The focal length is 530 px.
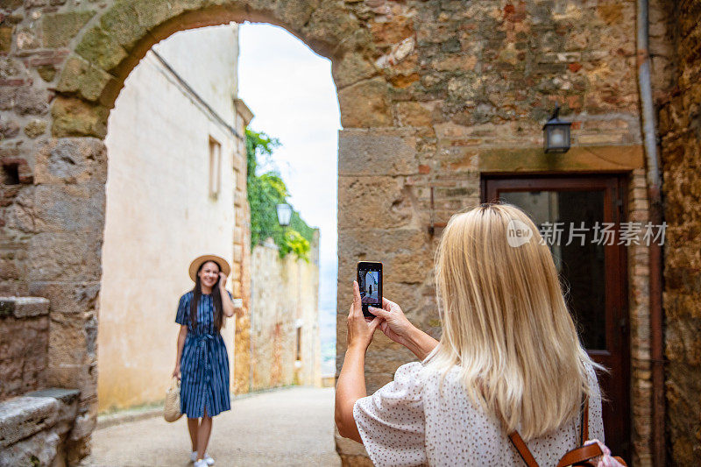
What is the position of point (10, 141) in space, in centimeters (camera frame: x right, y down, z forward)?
(-234, -64, 368)

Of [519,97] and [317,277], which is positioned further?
[317,277]

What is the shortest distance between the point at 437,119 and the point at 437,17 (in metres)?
0.65

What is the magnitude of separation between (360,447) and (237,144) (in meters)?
7.00

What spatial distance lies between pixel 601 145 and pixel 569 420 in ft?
8.33

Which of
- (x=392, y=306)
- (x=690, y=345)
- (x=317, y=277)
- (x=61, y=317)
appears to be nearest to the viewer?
(x=392, y=306)

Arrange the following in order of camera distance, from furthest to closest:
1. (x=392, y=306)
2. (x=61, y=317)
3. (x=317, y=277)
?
(x=317, y=277), (x=61, y=317), (x=392, y=306)

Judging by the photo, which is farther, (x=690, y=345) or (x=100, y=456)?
(x=100, y=456)

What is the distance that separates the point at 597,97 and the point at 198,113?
18.8ft

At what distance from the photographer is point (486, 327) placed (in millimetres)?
1058

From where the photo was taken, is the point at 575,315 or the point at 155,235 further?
the point at 155,235

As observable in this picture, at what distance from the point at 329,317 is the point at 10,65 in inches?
730

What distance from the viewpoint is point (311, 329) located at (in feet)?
47.3

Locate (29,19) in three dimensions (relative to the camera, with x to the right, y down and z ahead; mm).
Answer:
(-2233, -1486, 3709)

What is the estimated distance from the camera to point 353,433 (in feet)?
3.89

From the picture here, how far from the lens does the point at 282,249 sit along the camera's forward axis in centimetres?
1059

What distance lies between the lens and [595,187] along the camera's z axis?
10.8 ft

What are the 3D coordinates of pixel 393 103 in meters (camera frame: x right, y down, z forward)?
(0.27, -0.80, 3.31)

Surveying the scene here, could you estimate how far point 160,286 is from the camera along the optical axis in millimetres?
6402

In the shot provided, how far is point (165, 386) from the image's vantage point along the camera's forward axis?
260 inches

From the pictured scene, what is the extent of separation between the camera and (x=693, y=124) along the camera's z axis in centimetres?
285

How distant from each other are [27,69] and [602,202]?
3913 mm

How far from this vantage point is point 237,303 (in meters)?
8.23
